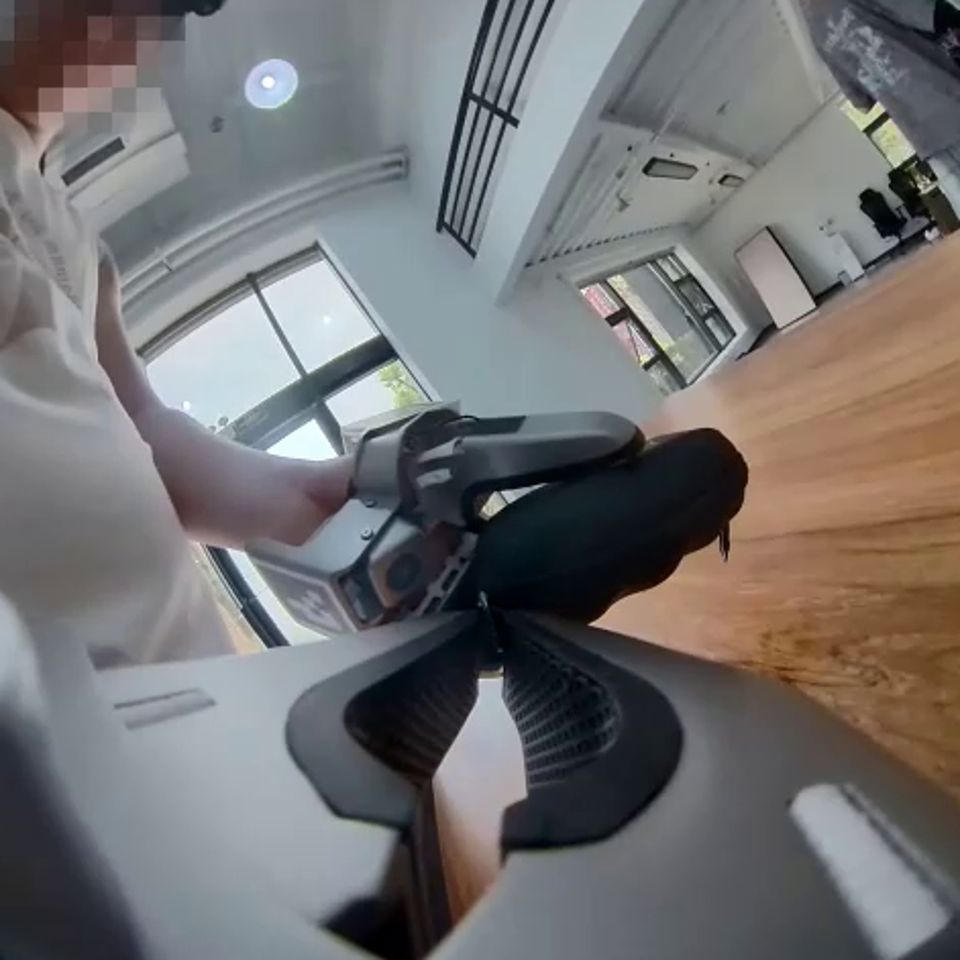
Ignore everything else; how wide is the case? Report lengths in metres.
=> 0.045
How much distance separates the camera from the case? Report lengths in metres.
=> 0.098
